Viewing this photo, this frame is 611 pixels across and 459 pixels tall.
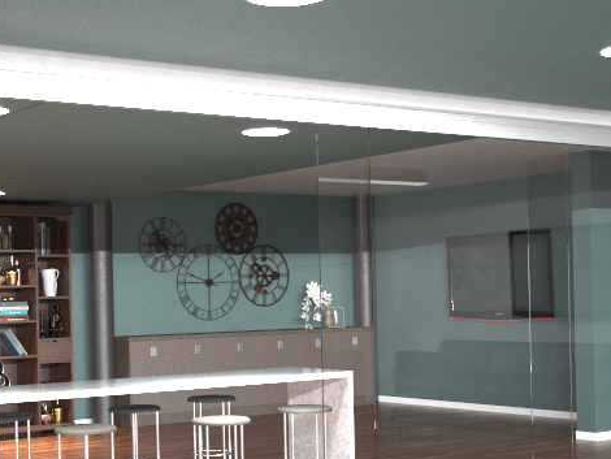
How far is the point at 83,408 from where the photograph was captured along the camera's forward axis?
10.5 meters

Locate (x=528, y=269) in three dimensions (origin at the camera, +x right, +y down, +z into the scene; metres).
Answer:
(1.05, 0.19, 5.56)

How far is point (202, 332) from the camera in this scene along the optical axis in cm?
1133

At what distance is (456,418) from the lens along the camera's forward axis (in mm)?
5220

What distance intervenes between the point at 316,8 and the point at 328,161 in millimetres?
1381

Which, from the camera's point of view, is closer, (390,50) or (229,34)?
(229,34)

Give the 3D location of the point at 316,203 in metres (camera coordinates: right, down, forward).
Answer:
(0.11, -0.27, 12.32)

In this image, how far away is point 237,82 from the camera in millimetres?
4465

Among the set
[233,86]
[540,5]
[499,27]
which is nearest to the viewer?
[540,5]

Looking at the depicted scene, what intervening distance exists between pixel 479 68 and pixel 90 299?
6551mm

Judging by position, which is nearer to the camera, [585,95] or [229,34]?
[229,34]

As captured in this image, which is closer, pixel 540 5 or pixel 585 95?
pixel 540 5

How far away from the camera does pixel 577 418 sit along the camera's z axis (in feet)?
18.8

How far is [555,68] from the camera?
464cm

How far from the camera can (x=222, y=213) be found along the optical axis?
11.5 m

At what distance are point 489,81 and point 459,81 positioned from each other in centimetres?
13

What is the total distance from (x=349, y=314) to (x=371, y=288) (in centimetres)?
17

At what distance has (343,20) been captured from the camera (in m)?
3.69

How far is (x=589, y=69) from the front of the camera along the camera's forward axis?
4.69 meters

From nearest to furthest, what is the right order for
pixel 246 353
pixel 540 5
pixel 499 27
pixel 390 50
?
pixel 540 5 < pixel 499 27 < pixel 390 50 < pixel 246 353

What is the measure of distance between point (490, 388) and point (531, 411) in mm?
298

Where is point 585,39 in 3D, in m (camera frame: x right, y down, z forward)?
(0.96, -0.65, 4.13)

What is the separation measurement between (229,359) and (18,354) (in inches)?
86.2
